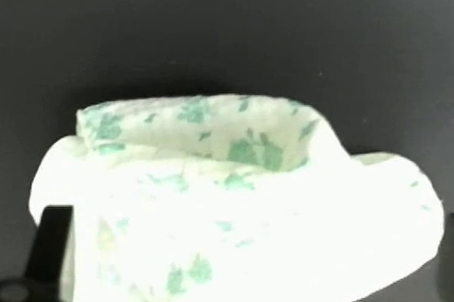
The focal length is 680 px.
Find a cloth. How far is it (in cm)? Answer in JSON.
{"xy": [246, 228], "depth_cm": 25.4}
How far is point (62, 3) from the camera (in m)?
0.310
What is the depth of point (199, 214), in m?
0.257
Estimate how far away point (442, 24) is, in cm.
28.0
